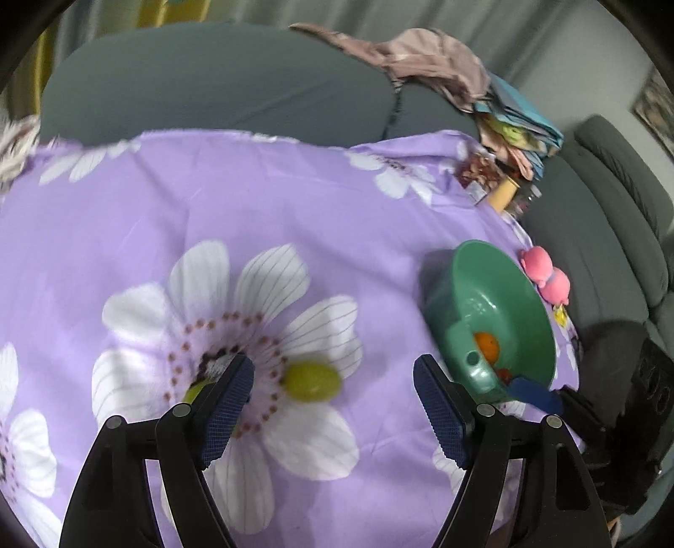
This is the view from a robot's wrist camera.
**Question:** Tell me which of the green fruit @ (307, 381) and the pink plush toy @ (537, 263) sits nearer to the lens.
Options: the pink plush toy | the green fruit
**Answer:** the green fruit

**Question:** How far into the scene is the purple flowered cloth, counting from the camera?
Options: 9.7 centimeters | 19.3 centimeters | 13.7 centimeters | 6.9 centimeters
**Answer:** 19.3 centimeters

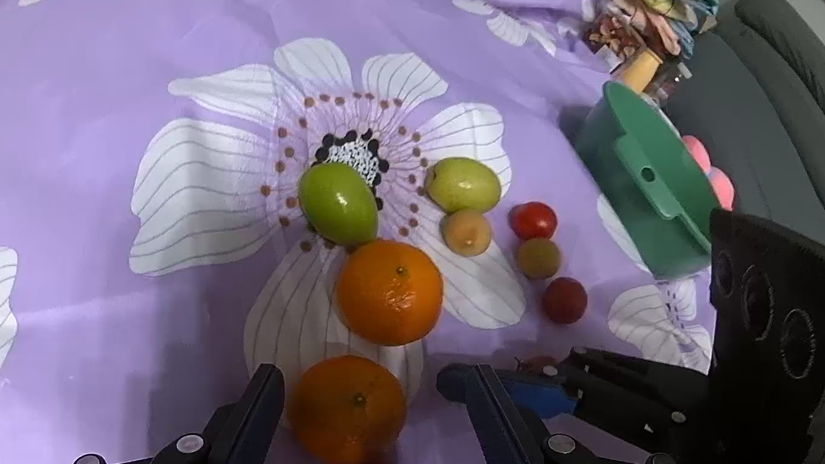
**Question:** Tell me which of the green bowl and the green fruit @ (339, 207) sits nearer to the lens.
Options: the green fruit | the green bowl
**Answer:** the green fruit

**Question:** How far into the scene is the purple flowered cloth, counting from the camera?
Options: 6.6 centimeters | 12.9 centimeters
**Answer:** 12.9 centimeters

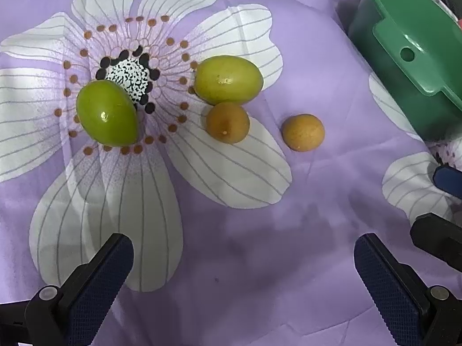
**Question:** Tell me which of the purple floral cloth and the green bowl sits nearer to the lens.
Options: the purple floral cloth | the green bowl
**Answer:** the purple floral cloth

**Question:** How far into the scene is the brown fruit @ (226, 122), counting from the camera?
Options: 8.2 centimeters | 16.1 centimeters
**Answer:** 16.1 centimeters

